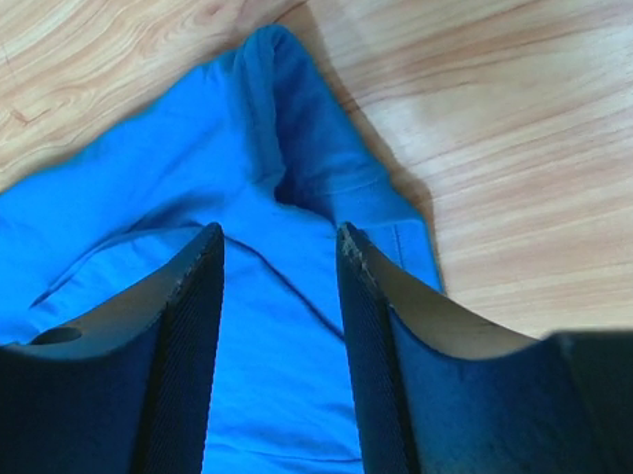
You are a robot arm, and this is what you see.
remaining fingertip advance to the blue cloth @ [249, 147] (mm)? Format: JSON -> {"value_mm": 44}
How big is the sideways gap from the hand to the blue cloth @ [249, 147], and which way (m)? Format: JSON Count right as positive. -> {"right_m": -0.011}
